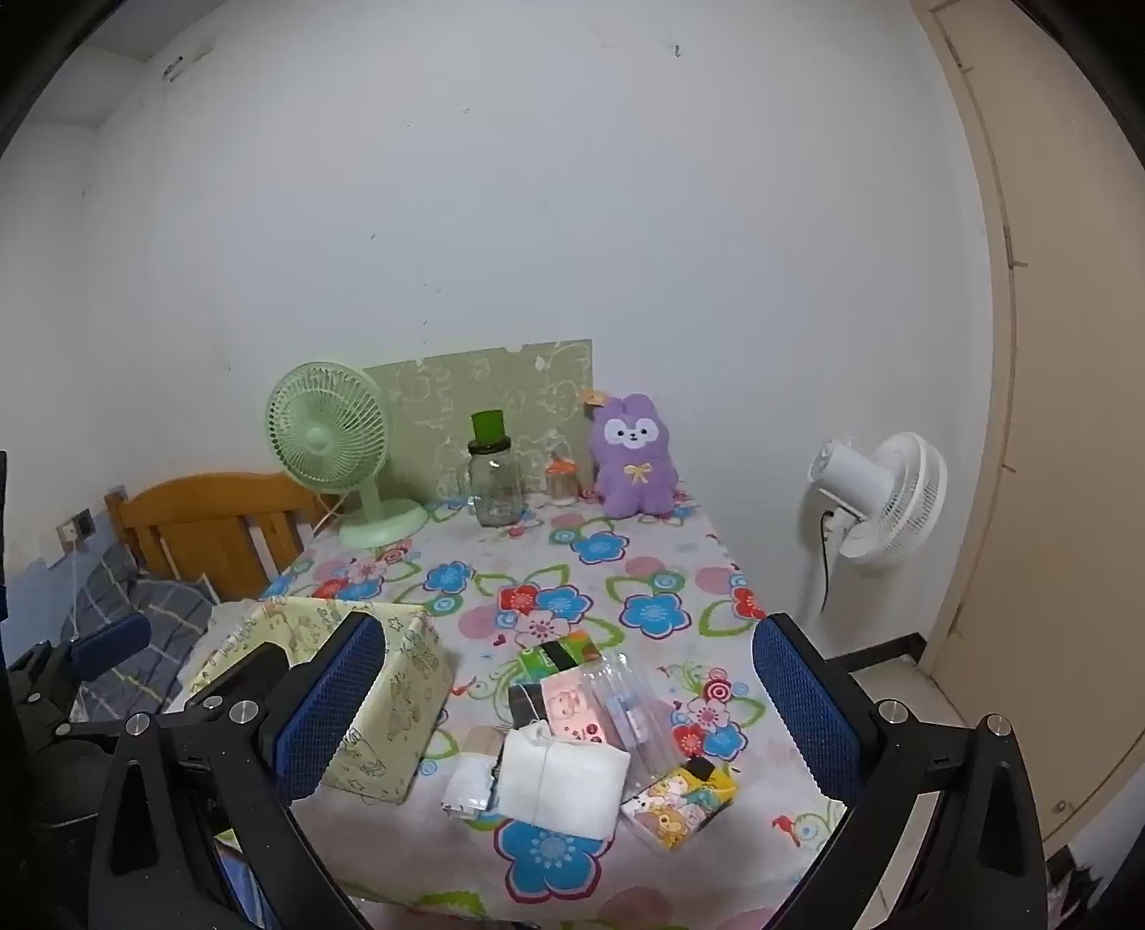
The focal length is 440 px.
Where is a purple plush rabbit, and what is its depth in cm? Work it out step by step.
Location: (637, 479)
Endpoints: (596, 460), (667, 451)
Apparent span = √((667 − 596)² + (460 − 451)²) = 72 px
Physical span ≈ 12.0 cm
Distance = focal length × physical span ÷ apparent span = 440 × 12.0 ÷ 72 = 73.3 cm
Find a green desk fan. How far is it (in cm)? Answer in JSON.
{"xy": [328, 431], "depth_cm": 57.5}
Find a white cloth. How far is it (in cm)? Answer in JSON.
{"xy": [558, 786], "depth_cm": 25.3}
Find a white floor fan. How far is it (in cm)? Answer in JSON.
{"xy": [888, 495], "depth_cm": 64.5}
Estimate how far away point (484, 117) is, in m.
0.586
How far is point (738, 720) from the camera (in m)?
0.322
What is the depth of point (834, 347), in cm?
75.7
